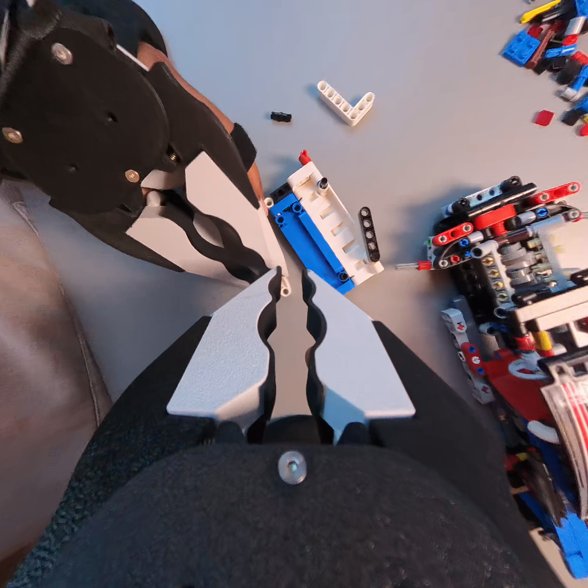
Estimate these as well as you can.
From where the picture was taken, the spot at (215, 288) is about 21.3 centimeters away.
Measured from the camera, the spot at (238, 291) sits behind the spot at (367, 402) by 14.5 centimeters.
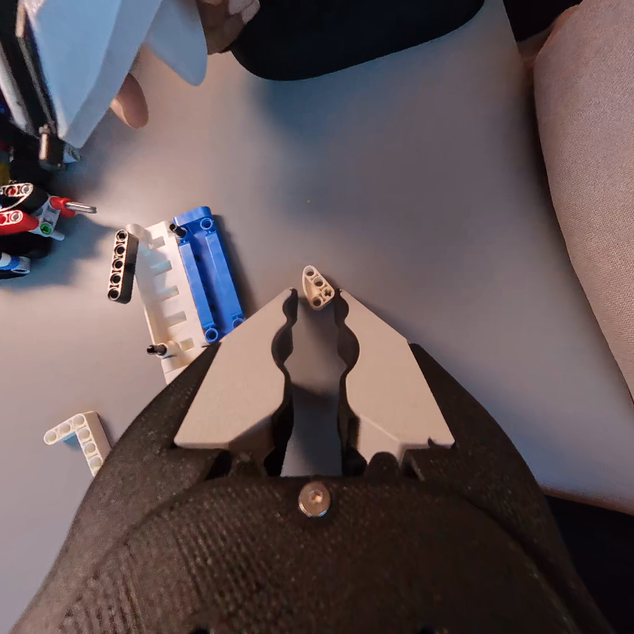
From where the picture was taken, the spot at (596, 450) is about 13.9 centimeters away.
